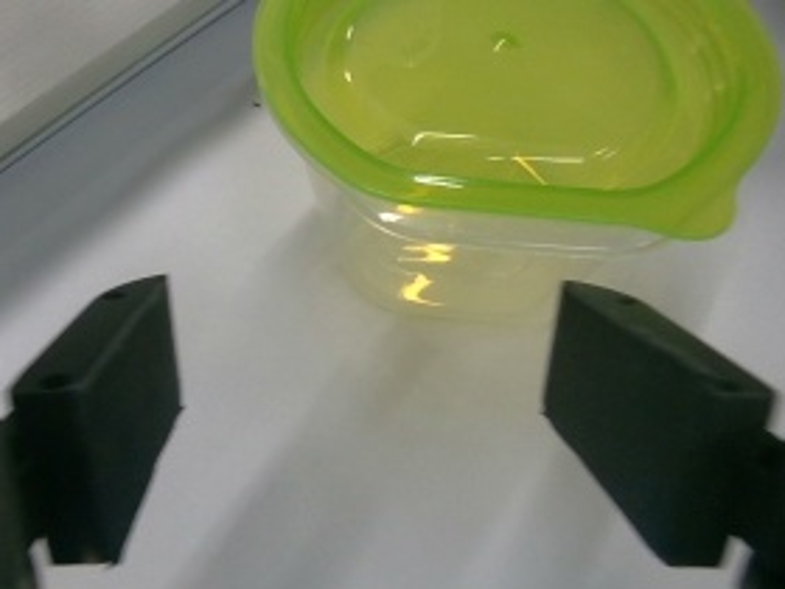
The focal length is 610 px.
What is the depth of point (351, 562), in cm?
13.2
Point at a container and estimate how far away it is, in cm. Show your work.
Pixel: (478, 189)
Edge pixels: (306, 159), (755, 159)
Size in the image = 755 - 306 = 449 px
Physical size ≈ 8.0 cm
Distance from the camera = focal length * physical size / size in the image = 610 * 8.0 / 449 = 10.9 cm
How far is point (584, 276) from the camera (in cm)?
17.2
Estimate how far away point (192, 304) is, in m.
0.167
